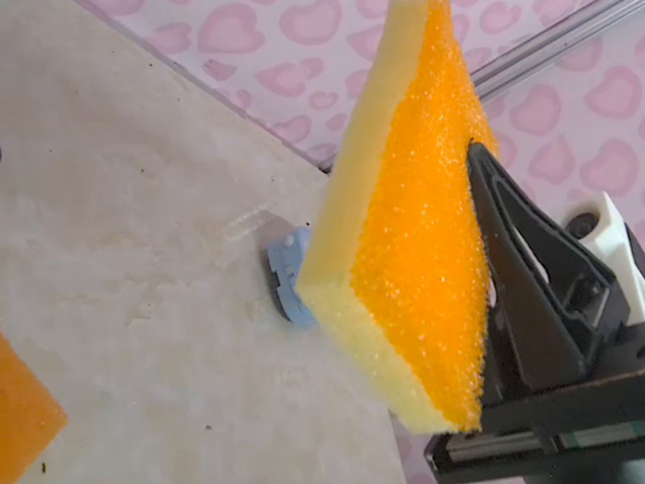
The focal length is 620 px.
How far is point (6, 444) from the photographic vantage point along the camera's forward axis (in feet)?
1.149

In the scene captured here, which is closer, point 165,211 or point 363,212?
point 363,212

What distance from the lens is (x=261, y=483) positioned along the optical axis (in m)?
0.528

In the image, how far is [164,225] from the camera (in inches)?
21.82

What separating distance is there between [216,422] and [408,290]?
390mm

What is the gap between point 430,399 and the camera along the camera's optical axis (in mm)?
164

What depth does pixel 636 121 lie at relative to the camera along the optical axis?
732mm

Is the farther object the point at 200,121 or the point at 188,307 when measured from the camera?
the point at 200,121

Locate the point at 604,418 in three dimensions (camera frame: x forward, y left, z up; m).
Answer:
(0.183, -0.087, -0.050)

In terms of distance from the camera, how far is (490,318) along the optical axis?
214 millimetres

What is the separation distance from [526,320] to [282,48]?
58.6 centimetres

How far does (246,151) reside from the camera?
2.381ft

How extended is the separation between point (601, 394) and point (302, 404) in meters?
0.460

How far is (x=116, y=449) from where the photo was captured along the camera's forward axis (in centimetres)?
42.8

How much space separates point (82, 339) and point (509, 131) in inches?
23.50

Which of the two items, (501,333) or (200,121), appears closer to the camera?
(501,333)

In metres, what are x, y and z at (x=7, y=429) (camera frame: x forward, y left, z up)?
(0.354, 0.154, -0.086)

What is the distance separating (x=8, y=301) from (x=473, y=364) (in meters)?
0.320

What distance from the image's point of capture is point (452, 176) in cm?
18.3

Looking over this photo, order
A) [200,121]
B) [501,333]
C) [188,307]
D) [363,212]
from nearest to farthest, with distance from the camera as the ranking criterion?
1. [363,212]
2. [501,333]
3. [188,307]
4. [200,121]

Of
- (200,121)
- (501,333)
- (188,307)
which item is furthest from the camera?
(200,121)

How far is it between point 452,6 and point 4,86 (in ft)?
1.582

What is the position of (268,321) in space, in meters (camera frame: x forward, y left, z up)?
(0.628, 0.046, -0.069)
